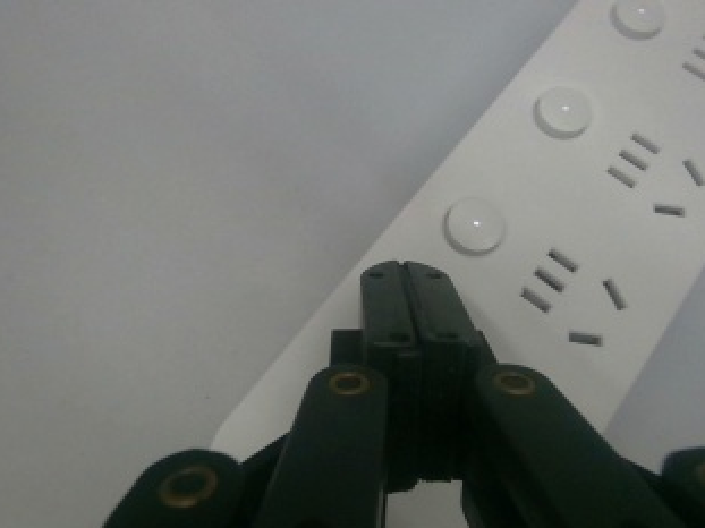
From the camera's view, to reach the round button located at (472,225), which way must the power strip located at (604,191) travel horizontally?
left
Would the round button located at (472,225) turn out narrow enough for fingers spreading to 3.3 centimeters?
yes
